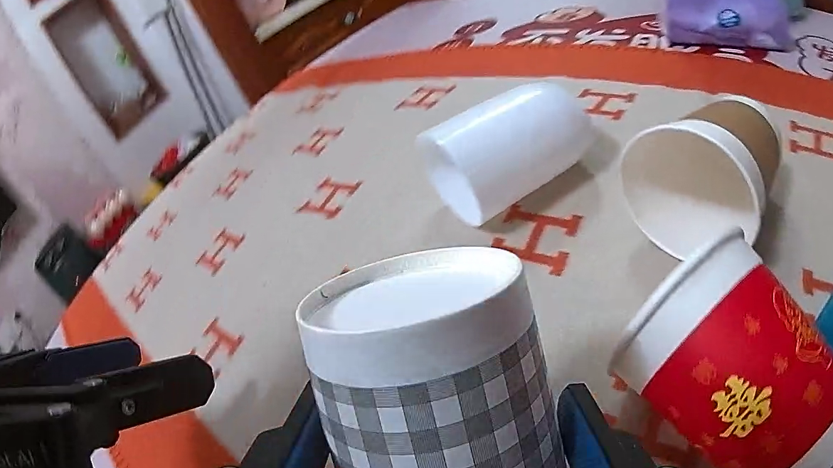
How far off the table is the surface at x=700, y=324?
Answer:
It's 6.5 centimeters up.
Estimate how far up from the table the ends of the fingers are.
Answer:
The tips are 5.8 centimeters up.
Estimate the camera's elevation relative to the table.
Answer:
It's 17.4 centimeters up.
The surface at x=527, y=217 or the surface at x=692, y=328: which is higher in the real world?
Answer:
The surface at x=692, y=328 is higher.
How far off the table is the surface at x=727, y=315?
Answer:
Its height is 6.6 centimeters.
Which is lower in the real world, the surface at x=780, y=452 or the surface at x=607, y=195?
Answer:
It's the surface at x=607, y=195.
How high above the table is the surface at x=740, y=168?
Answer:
Its height is 6.4 centimeters.
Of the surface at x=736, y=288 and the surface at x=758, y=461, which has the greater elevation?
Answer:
It's the surface at x=736, y=288.
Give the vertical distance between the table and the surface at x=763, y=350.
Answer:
It's 6.2 centimeters up.
